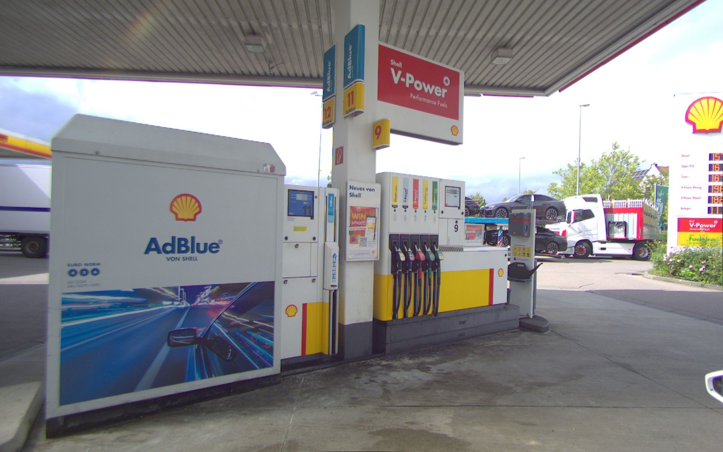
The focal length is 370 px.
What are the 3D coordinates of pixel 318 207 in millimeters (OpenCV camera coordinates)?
(-491, -216, 3958)

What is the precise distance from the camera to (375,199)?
4.38 m

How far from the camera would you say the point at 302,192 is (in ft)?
12.8

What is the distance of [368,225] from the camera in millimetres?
4331

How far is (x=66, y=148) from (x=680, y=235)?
63.0ft

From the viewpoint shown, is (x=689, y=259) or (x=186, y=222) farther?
(x=689, y=259)

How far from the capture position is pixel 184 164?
10.3 ft

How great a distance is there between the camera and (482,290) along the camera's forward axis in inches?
213

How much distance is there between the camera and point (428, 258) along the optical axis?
4666 millimetres

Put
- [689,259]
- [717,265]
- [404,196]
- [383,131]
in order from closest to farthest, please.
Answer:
1. [383,131]
2. [404,196]
3. [717,265]
4. [689,259]

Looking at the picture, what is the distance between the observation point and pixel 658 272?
1384 centimetres

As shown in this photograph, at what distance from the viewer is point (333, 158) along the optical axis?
4.33 meters

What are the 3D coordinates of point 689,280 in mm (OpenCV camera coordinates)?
(10792, 1663, 12310)

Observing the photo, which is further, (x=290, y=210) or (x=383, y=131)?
(x=383, y=131)

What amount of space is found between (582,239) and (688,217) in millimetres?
8459

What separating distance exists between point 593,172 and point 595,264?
156 ft

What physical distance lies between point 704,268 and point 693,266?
0.54 meters

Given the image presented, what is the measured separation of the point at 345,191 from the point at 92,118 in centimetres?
232

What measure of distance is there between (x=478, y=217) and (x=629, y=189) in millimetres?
47804

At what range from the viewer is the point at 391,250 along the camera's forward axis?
4.47m

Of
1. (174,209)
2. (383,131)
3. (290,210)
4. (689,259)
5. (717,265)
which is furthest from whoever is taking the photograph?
(689,259)

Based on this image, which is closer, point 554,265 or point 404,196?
point 404,196

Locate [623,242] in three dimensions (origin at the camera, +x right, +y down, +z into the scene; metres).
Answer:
(16.22, 0.85, 23.19)
